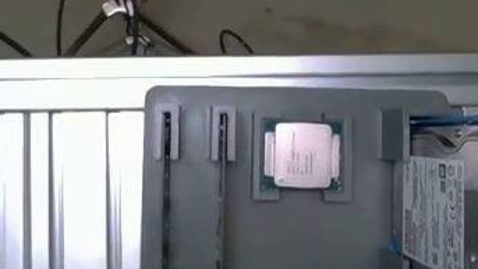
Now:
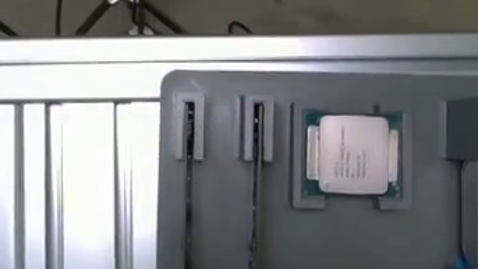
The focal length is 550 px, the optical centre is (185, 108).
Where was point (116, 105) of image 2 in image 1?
[107, 113]
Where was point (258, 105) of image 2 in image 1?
[223, 114]
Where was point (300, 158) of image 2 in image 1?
[259, 158]
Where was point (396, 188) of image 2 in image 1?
[338, 183]
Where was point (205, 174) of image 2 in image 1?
[180, 172]
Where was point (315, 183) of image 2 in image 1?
[271, 178]
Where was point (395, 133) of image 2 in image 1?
[336, 137]
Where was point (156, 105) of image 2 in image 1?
[141, 114]
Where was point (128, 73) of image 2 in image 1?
[118, 87]
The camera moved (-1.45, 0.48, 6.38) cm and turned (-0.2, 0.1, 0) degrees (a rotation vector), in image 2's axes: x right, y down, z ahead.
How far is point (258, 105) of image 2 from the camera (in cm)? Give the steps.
In image 1: (223, 114)
Lens distortion: small
Without the rotation = (223, 114) rotated by (0.2, -0.1, 0) degrees = (222, 112)
Shift in x = 222 - 258 = -36 px
Pixels from centre = 222 - 185 = 37 px
Depth = (focal length * move right - pixels from centre * move ahead) / shift = (550 * (-1.45) - 37 * 6.38) / (-36) = (-797.5 - 236.06) / (-36) = -1033.56 / (-36) = 28.7 cm
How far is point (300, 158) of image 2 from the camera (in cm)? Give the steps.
In image 1: (259, 158)
Lens distortion: small
Without the rotation = (259, 158) rotated by (0.2, -0.1, 0) degrees = (258, 156)
Shift in x = 258 - 300 = -42 px
Pixels from centre = 258 - 185 = 73 px
Depth = (focal length * move right - pixels from centre * move ahead) / shift = (550 * (-1.45) - 73 * 6.38) / (-42) = (-797.5 - 465.74) / (-42) = -1263.24 / (-42) = 30.1 cm
